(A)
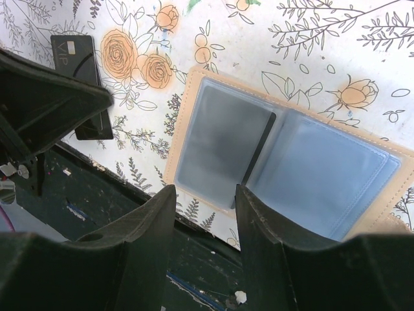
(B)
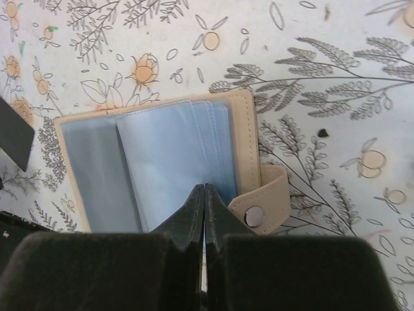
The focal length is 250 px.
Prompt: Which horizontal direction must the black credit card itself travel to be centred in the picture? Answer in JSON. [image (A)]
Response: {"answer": "right"}

